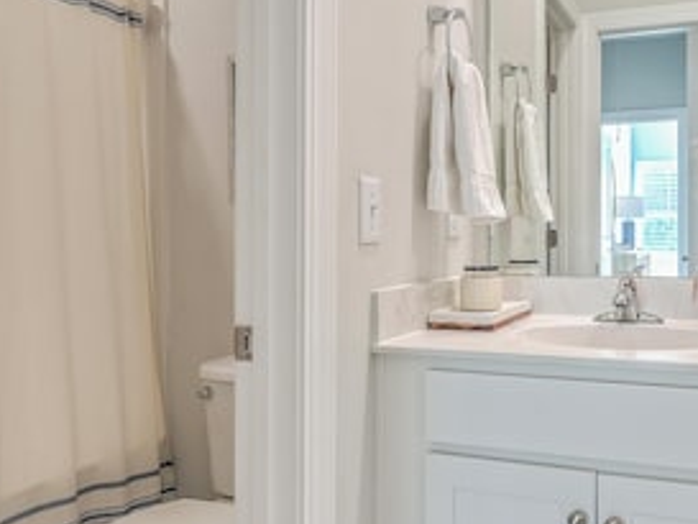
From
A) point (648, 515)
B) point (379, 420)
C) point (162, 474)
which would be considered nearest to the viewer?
point (648, 515)

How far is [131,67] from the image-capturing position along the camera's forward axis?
2193 mm

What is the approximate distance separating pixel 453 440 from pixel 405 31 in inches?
31.4

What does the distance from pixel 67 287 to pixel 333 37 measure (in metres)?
1.14

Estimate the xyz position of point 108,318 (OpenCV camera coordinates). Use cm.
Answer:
(-61, 15, 210)

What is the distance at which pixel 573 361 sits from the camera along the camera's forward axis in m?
1.18

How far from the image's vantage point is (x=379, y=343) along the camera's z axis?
1.37 m

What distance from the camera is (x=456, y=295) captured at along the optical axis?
1.66 meters

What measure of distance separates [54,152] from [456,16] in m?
1.08

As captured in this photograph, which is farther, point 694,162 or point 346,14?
point 694,162

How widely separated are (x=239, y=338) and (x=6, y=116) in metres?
1.04

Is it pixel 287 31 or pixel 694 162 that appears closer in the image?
pixel 287 31

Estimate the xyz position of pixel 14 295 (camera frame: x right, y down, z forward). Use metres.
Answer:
(-0.77, 0.08, 1.90)

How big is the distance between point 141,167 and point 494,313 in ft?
3.86

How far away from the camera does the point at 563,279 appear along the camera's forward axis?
5.80 feet

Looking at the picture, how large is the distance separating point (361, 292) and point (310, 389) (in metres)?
0.23

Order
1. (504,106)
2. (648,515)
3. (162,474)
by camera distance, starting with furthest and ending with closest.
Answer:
(162,474)
(504,106)
(648,515)

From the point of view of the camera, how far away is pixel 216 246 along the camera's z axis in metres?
2.26

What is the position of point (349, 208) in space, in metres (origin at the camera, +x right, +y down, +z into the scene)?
(0.01, -0.09, 1.28)

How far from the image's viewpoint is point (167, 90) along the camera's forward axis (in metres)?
2.28

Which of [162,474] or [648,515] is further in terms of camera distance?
[162,474]

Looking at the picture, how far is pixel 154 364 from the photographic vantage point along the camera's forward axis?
7.28 ft

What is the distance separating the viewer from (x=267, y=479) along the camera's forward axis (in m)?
1.19
